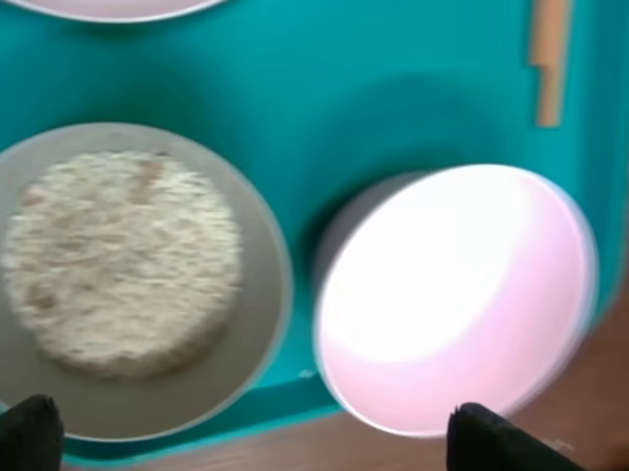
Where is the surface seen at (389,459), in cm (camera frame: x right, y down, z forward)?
(4.2, 12.7, 29.2)

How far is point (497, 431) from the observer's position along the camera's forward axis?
8.3cm

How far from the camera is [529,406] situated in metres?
0.307

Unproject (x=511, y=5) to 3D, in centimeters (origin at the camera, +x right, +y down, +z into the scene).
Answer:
(8.3, -9.9, 22.9)

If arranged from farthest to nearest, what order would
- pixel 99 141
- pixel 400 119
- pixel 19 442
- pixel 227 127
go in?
pixel 400 119 > pixel 227 127 > pixel 99 141 > pixel 19 442

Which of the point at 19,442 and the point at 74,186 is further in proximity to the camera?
the point at 74,186

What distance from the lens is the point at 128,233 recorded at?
20.3 centimetres

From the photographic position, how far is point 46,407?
3.32 inches

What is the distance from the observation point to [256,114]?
0.691 ft

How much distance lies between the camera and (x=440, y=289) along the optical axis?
0.250 m

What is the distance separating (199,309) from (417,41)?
0.483 ft

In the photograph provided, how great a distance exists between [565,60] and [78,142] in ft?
0.705

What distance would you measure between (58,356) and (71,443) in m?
0.051

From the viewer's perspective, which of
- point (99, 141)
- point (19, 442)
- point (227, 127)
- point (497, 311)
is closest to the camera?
point (19, 442)

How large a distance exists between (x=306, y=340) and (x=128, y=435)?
9.5 centimetres

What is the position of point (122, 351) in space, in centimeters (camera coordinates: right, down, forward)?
(-8.2, 5.0, 20.9)

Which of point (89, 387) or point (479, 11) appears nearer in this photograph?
point (89, 387)

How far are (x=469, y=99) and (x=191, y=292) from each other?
0.492 feet

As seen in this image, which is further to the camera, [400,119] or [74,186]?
[400,119]

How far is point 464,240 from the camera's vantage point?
0.243m

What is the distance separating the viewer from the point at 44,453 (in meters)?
0.083

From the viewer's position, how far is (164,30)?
0.191m
